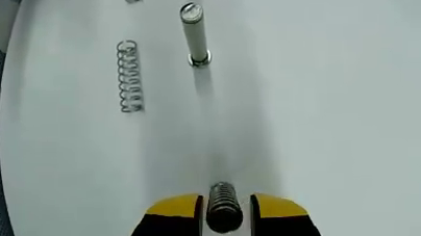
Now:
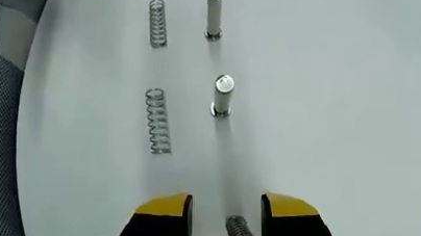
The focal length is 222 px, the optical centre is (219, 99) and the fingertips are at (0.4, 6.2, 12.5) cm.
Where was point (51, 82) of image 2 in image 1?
[33, 53]
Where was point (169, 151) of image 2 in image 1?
[142, 108]
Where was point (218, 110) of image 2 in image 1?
[196, 59]
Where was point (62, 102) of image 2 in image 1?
[40, 71]
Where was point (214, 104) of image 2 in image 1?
[190, 53]
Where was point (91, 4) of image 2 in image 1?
out of view
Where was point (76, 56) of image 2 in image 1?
[57, 26]
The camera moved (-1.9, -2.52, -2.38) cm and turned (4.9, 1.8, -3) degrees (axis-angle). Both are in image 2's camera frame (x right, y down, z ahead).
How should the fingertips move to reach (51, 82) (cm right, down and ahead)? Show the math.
Match in image 1: (33, 53)
Lens distortion: too large to triangulate
Estimated depth ≈ 18.3 cm
Right of the camera ≈ -17.6 cm
Down from the camera ≈ -1.8 cm
Offset = (right, down, depth) − fingertips = (-17.6, -1.8, 18.3) − (0.4, 6.2, 12.5) = (-18.0, -8.0, 5.8) cm
Is that point where the fingertips would close? no
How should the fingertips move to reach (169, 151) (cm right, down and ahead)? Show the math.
Match in image 1: (142, 108)
Lens distortion: small
With the camera's turn undone = (142, 108) rotated by (-4.9, -1.8, 3) degrees = (133, 123)
Parallax in x = 133 − 169 = -36 px
Pixels from centre = 133 − 219 = -86 px
Depth = (focal length × move right − pixels from centre × move ahead) ÷ parallax = (222 × (-1.9) − (-86) × (-2.38)) ÷ (-36) = (-421.8 − 204.68) ÷ (-36) = -626.48 ÷ (-36) = 17.4 cm
Right of the camera ≈ -4.0 cm
Down from the camera ≈ 4.3 cm
Offset = (right, down, depth) − fingertips = (-4.0, 4.3, 17.4) − (0.4, 6.2, 12.5) = (-4.4, -1.9, 4.9) cm
Is that point where the fingertips would close? no
